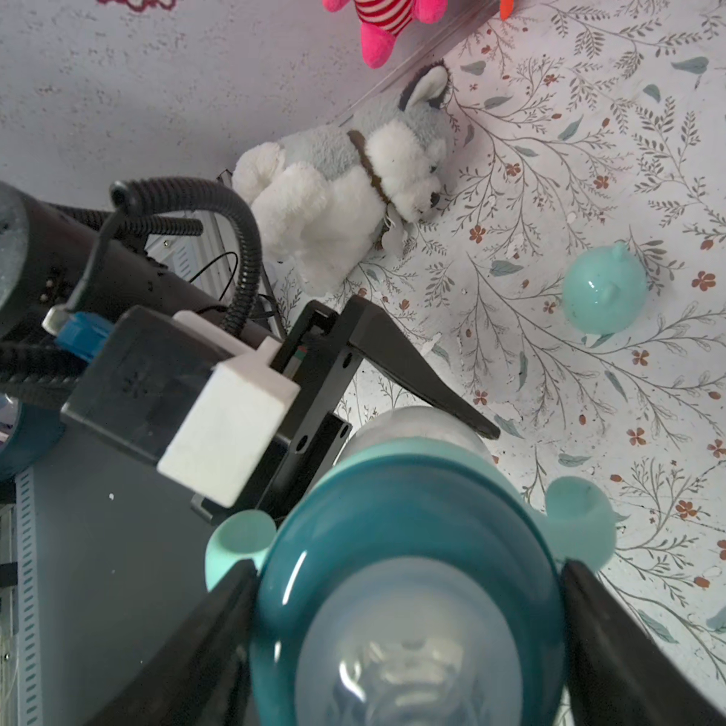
Do you need to move left to be aligned with the grey plush husky? (yes/no)
yes
What forward distance along the tool axis separates the fingertips from the grey plush husky? Give it in inches. Reply in plain English.
About 13.8 inches, forward only.
